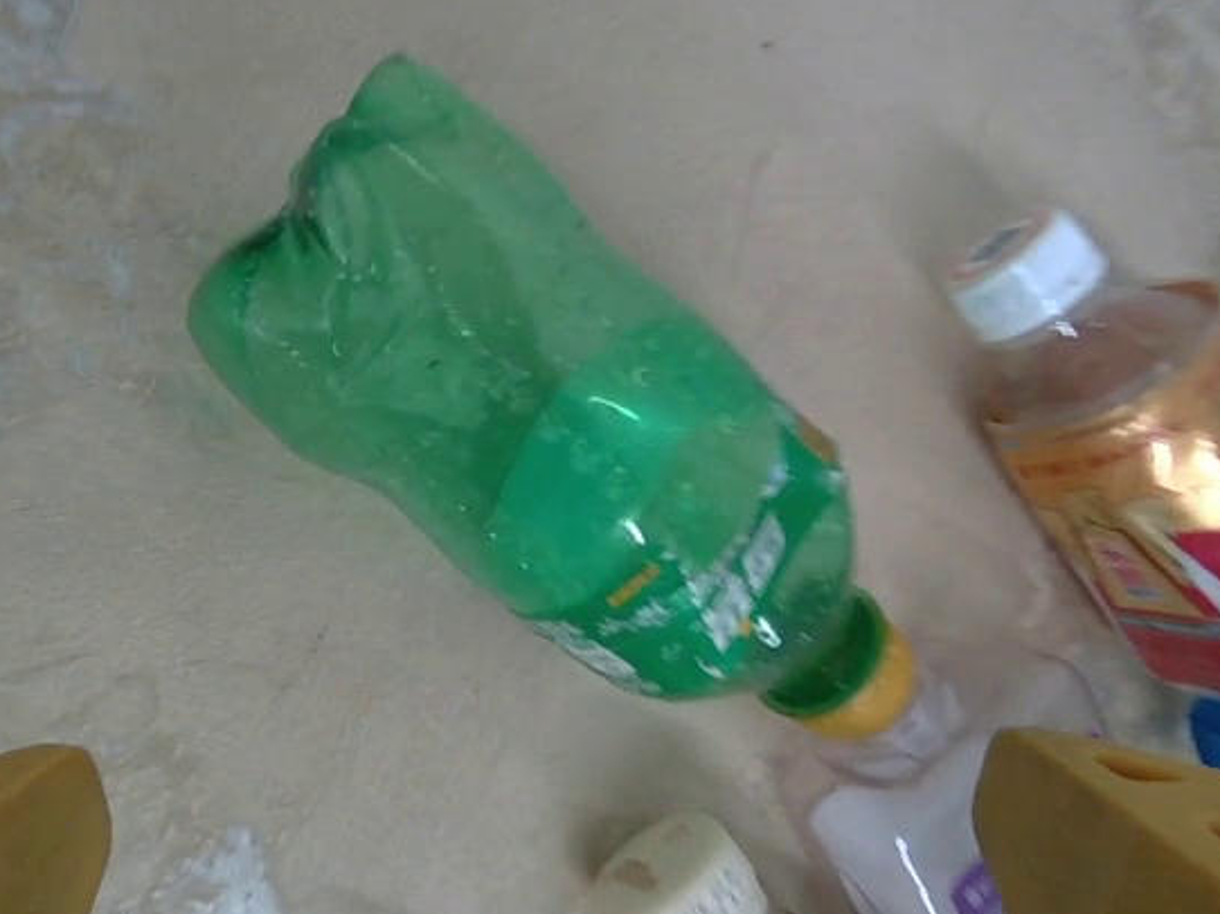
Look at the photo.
The real width of the crumpled green bottle at column 534, row 485 is roughly 55 mm.
Between the crumpled green bottle at column 534, row 485 and the amber bottle at column 1131, row 451, the more distant from the lens is the amber bottle.
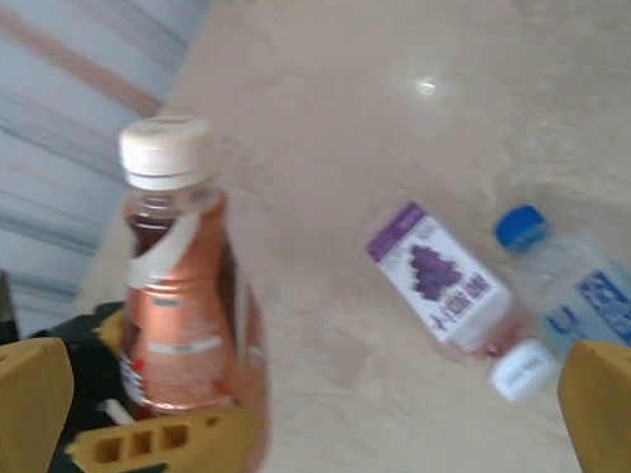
The real width of the purple-label bottle is roughly 56 mm.
